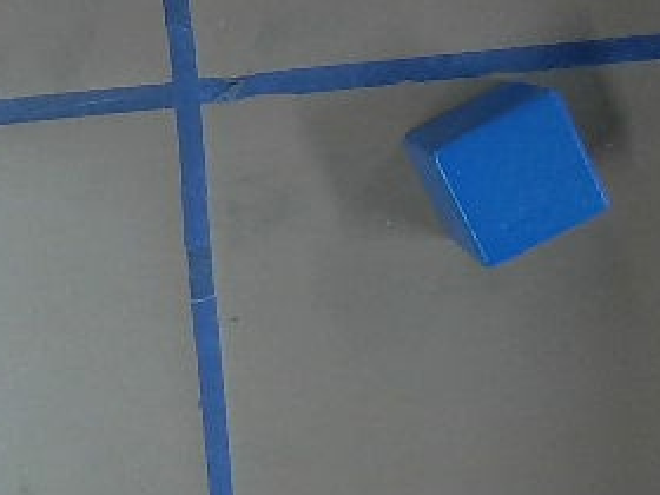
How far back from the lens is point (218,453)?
0.463 metres.
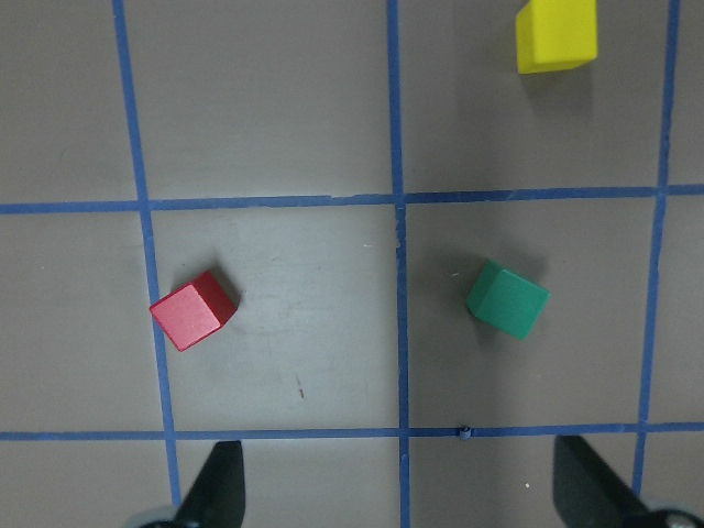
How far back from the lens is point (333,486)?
0.533 metres.
